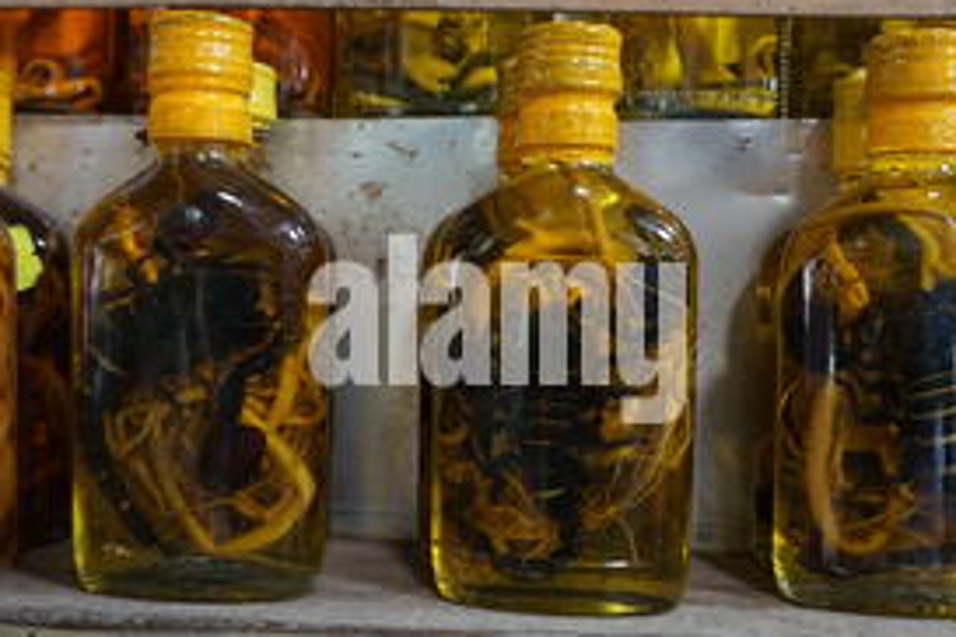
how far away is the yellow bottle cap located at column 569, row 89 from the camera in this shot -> 484 mm.
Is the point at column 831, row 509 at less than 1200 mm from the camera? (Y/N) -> Y.
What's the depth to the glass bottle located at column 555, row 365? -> 486 mm.
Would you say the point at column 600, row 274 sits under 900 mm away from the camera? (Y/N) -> Y.
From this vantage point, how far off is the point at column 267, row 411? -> 490 mm.
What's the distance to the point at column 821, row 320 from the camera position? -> 498 mm.
